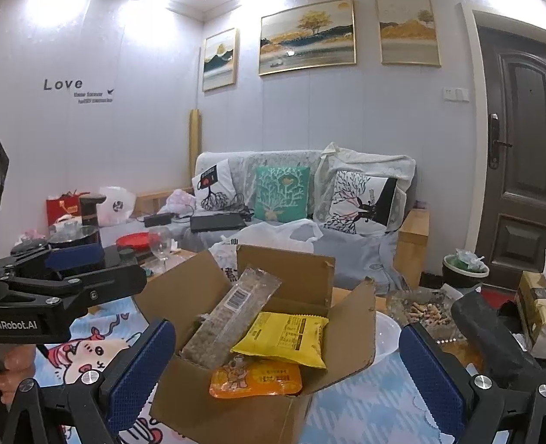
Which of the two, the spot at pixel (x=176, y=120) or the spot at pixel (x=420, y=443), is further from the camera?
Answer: The spot at pixel (x=176, y=120).
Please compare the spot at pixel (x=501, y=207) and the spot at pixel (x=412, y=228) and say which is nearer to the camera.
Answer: The spot at pixel (x=412, y=228).
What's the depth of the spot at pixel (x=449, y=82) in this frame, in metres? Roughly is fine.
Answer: 1.2 m.
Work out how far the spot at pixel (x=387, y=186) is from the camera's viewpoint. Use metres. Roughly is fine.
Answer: 1.4 m.
